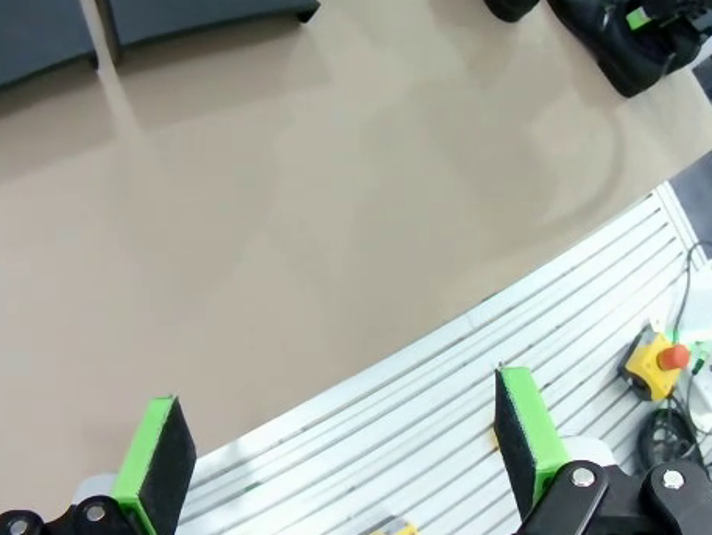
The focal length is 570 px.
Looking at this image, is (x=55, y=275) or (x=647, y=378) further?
(x=647, y=378)

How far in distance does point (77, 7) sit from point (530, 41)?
0.588 metres

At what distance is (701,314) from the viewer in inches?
32.04

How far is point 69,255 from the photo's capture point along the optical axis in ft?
1.552

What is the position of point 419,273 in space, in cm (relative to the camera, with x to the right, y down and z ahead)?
(6.6, 0.7, 58.3)

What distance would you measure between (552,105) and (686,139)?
291 mm

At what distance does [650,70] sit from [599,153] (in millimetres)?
159

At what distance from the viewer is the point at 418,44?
662mm

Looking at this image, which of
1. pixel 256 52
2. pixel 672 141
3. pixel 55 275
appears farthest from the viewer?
pixel 672 141

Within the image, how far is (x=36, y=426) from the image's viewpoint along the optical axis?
0.427 metres

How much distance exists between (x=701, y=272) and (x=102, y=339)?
0.972 m

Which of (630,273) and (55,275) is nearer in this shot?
(55,275)

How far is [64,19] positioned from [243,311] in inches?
12.84

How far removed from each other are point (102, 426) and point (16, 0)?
403mm

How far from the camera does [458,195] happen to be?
0.623 m

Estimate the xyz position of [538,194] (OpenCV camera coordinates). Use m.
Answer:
(0.221, -0.087, 0.661)

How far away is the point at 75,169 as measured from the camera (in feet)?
1.614

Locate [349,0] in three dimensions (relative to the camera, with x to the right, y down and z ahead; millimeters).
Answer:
(-6, -327, 646)

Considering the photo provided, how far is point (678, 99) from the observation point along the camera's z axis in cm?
82.4

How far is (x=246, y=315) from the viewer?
0.514m

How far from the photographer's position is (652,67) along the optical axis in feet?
2.327

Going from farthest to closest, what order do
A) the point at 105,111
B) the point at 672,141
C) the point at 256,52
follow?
the point at 672,141 > the point at 256,52 > the point at 105,111

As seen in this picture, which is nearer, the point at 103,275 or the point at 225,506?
the point at 103,275
